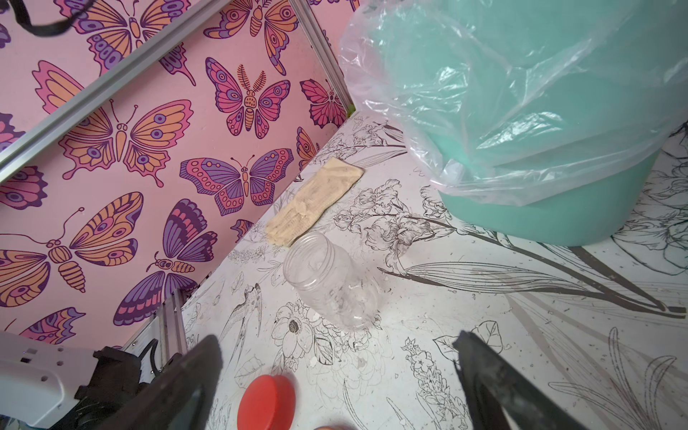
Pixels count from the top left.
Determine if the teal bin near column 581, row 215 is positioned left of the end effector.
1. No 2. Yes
1
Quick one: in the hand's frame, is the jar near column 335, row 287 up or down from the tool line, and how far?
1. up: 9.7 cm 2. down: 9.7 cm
2
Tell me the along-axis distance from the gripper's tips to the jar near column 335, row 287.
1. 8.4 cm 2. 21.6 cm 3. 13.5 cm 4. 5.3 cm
3
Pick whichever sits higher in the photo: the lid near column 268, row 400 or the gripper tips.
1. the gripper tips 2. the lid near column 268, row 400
1
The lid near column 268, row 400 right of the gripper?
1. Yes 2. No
2
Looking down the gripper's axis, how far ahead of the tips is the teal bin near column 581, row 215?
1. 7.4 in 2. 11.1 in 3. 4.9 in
3
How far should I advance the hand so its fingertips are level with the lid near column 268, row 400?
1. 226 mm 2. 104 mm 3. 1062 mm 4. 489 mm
2
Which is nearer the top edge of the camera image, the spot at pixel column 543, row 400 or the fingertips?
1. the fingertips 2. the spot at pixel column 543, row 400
1
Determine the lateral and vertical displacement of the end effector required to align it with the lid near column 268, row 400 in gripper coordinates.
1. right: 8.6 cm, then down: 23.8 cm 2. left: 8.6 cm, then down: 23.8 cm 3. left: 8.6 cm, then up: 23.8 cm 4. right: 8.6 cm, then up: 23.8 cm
2
